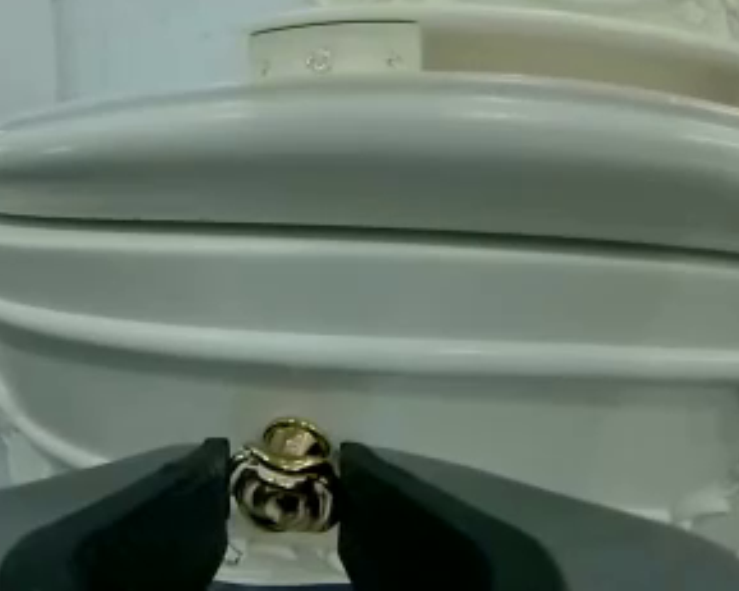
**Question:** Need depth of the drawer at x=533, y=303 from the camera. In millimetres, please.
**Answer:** 101 millimeters from the camera.

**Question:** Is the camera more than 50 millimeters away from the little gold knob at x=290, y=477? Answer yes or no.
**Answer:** Yes

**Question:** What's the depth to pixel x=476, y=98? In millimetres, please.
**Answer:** About 69 millimeters.

